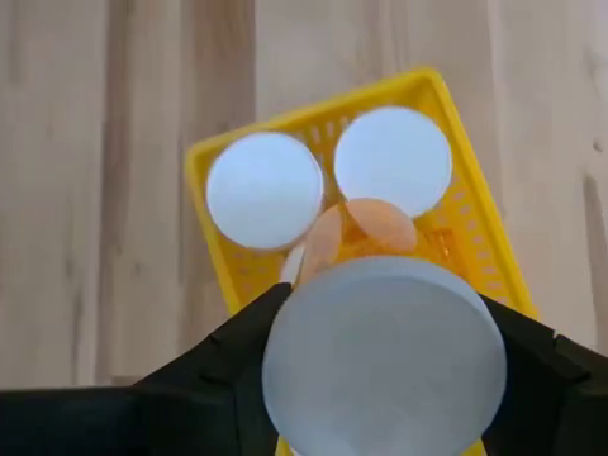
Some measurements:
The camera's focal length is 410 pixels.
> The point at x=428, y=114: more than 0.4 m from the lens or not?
no
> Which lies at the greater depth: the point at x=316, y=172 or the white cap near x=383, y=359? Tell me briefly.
Probably the point at x=316, y=172.
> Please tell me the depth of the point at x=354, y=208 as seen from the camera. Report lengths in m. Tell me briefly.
Depth: 0.128 m.
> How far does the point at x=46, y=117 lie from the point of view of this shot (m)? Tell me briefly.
Roughly 0.245 m from the viewpoint.
